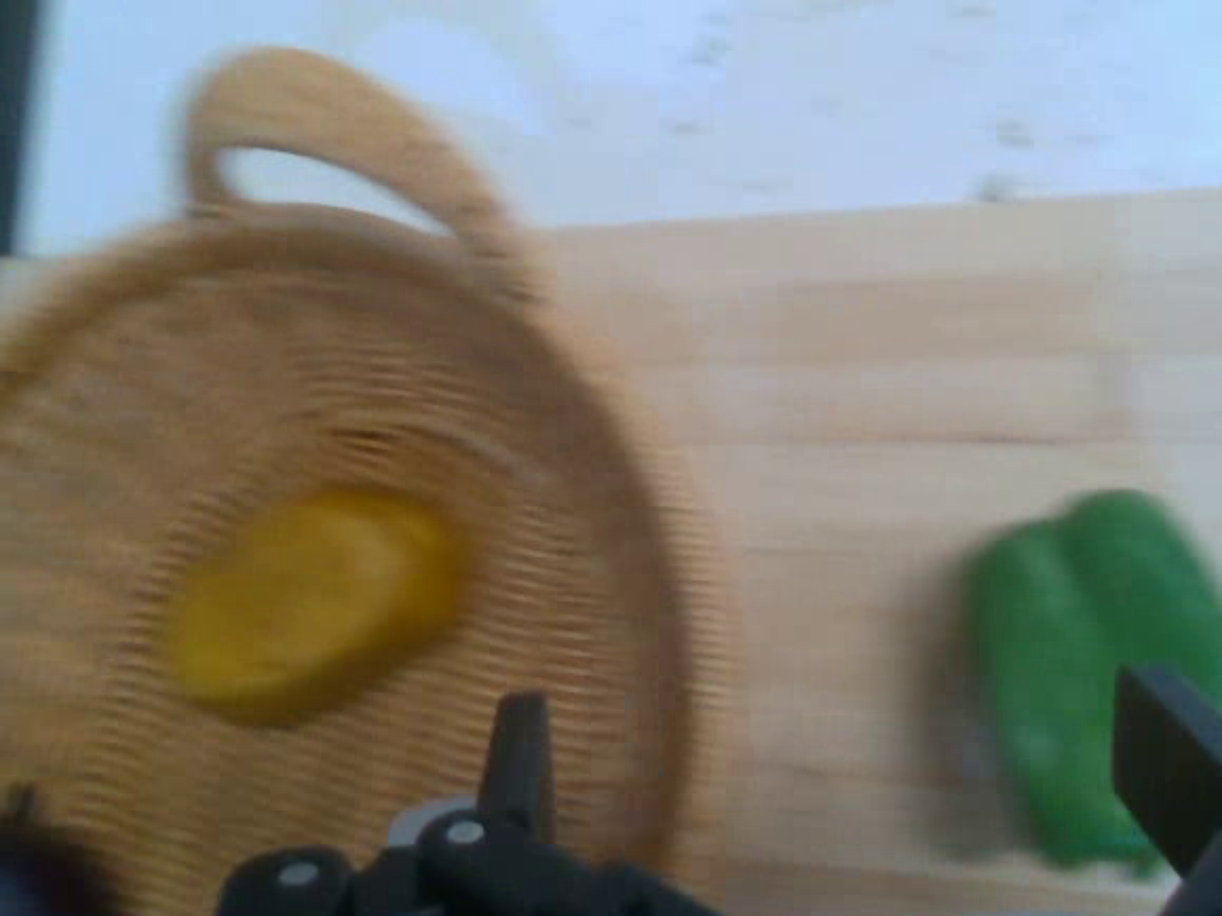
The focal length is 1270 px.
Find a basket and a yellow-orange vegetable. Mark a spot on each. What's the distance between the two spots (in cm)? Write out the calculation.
Basket: at (106, 421), depth ≈ 40.6 cm
Yellow-orange vegetable: at (315, 600), depth ≈ 34.8 cm
Gap across the image ≈ 9.4 cm
Depth gap = 40.6 − 34.8 = 5.8 cm
Straight-line distance = √(gap across the image² + depth gap²) = √(9.4² + 5.8²) = 11.0 cm
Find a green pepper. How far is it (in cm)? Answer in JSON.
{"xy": [1098, 678], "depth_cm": 28.6}
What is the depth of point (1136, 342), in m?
0.351
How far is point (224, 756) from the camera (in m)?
0.408
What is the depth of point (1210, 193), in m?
0.351
